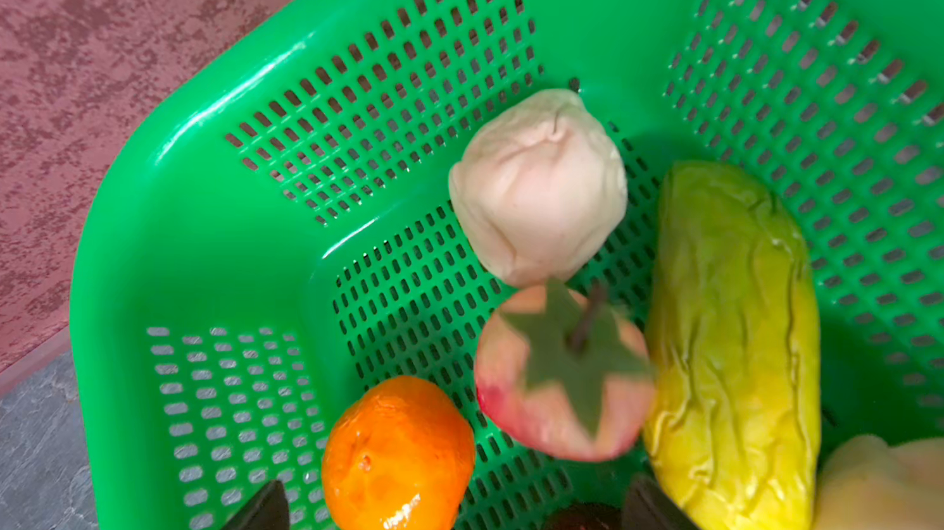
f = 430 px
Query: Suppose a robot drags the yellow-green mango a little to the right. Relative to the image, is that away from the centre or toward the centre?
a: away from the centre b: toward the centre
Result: a: away from the centre
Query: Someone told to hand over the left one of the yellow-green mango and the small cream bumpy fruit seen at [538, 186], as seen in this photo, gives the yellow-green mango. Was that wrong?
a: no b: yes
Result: b: yes
